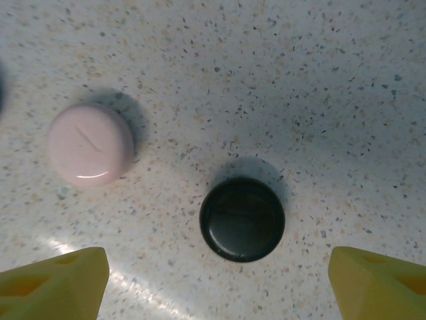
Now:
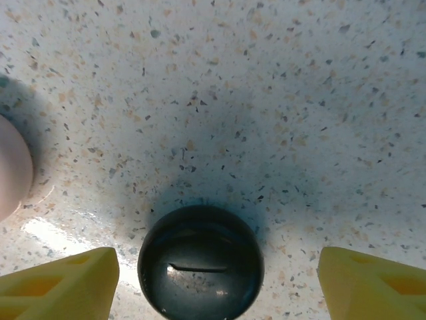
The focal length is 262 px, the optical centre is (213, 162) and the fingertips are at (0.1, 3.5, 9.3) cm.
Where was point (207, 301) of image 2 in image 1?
[246, 233]
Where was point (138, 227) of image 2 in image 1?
[196, 195]
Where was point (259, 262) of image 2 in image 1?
[282, 215]
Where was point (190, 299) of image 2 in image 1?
[234, 235]
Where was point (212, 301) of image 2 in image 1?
[249, 234]
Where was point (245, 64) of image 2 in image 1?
[273, 89]
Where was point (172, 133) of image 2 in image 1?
[224, 131]
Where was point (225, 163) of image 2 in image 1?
[258, 152]
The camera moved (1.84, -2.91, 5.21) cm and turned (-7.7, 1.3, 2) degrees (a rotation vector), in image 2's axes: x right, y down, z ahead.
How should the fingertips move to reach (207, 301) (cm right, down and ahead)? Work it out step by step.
In image 1: (246, 233)
Lens distortion: small
Corrected for the turn = (246, 233) rotated by (7.7, -1.3, -2) degrees = (241, 195)
Shift in y = 195 - 301 = -106 px
Pixels from centre = 195 - 162 = 33 px
Depth = (focal length * move down - pixels from centre * move ahead) / shift = (262 * (-2.91) - 33 * 5.21) / (-106) = (-762.42 - 171.93) / (-106) = -934.35 / (-106) = 8.8 cm
Right of the camera = (x - centre x) * depth / focal length = (207 - 213) * 8.8 / 262 = -0.2 cm
Down from the camera = (y - centre y) * depth / focal length = (301 - 162) * 8.8 / 262 = 4.7 cm
Offset = (right, down, depth) - fingertips = (-0.2, 4.7, 8.8) - (0.1, 3.5, 9.3) = (-0.3, 1.2, -0.5) cm
Between the fingers? yes
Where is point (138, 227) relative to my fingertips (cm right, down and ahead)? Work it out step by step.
In image 1: (196, 195)
Lens distortion: small
Corrected for the turn = (196, 195) rotated by (7.7, -1.3, -2) degrees = (191, 160)
Shift in y = 160 - 227 = -67 px
Pixels from centre = 160 - 162 = -2 px
Depth = (focal length * move down - pixels from centre * move ahead) / shift = (262 * (-2.91) - (-2) * 5.21) / (-67) = (-762.42 - (-10.42)) / (-67) = -752 / (-67) = 11.2 cm
Right of the camera = (x - centre x) * depth / focal length = (138 - 213) * 11.2 / 262 = -3.2 cm
Down from the camera = (y - centre y) * depth / focal length = (227 - 162) * 11.2 / 262 = 2.8 cm
Offset = (right, down, depth) - fingertips = (-3.2, 2.8, 11.2) - (0.1, 3.5, 9.3) = (-3.3, -0.7, 1.9) cm
Between the fingers? no
